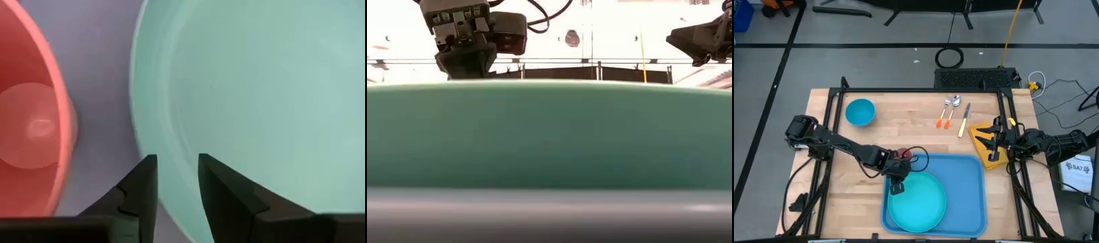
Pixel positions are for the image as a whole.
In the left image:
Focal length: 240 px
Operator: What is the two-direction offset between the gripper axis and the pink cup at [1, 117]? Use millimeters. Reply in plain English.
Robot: Shift 102 mm left and 7 mm up.
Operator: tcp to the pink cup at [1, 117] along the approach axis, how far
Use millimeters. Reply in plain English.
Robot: 41 mm forward.
